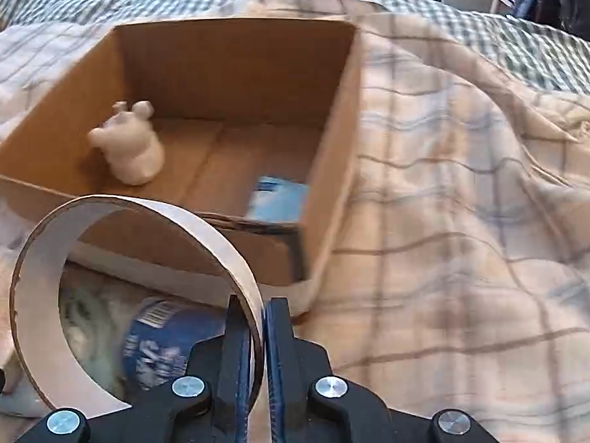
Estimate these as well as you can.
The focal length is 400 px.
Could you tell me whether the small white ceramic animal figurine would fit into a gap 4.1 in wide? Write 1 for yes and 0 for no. 1
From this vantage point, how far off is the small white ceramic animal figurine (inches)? 12.2 in.
